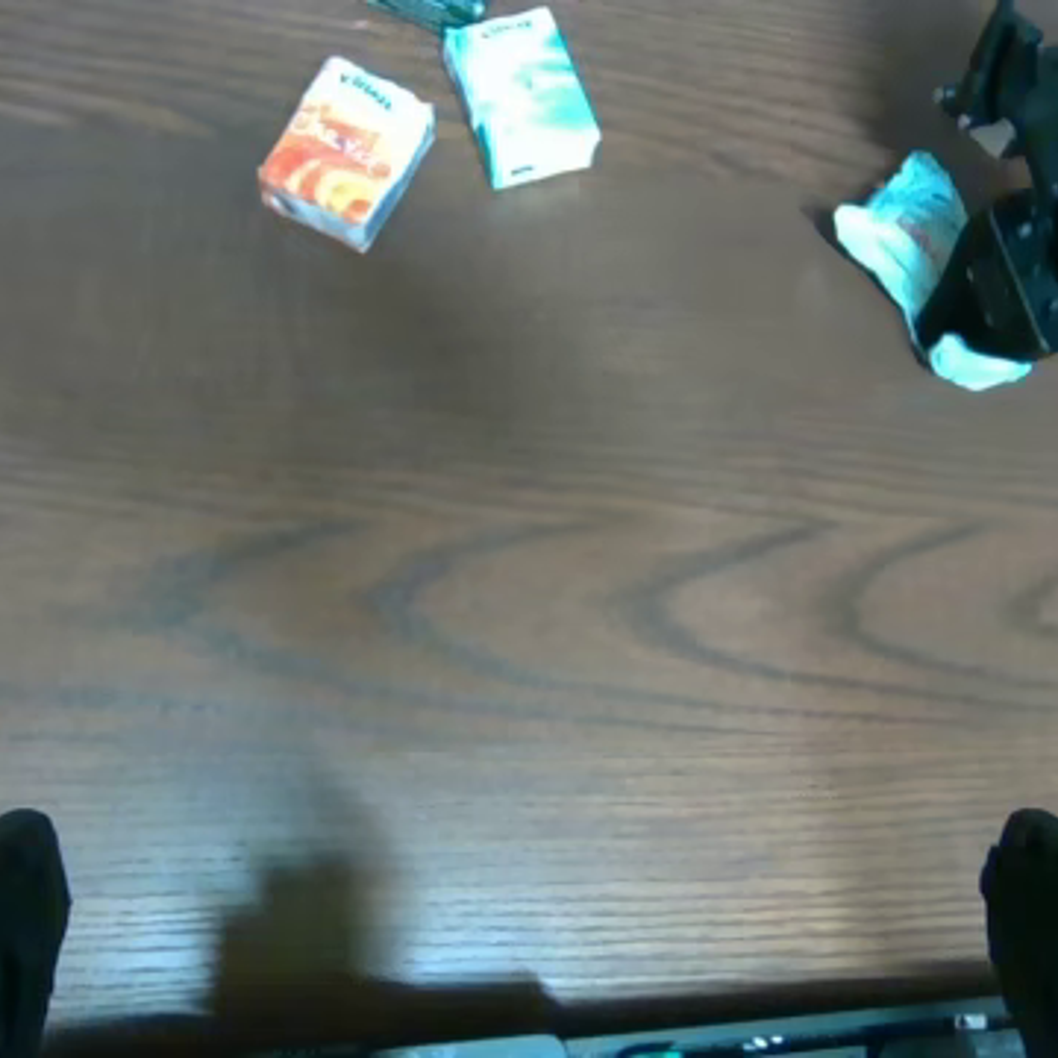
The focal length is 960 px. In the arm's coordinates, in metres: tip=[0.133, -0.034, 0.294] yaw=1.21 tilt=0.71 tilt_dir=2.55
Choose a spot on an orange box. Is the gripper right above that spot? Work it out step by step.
Orange box: at (362, 130)
Where the gripper would land: (364, 785)
Error right in the image ≈ -0.015 m
Error up in the image ≈ 0.281 m
Image right, in the arm's axes = (cos(yaw), sin(yaw)) = (cos(1.21), sin(1.21)) = (0.353, 0.936)
Image up, in the arm's axes = (-sin(yaw), cos(yaw)) = (-0.936, 0.353)
Move = error right × image right + error up × image up = -0.015 × (0.353, 0.936) + 0.281 × (-0.936, 0.353) = (-0.268, 0.085) m
New position = tip + move = (0.133, -0.034) + (-0.268, 0.085) = (-0.135, 0.051) m
Length of the move = √((-0.268)² + 0.085²) = 0.281 m
Lined up (within 0.02 m)? 0.281 ≥ 0.02, so no
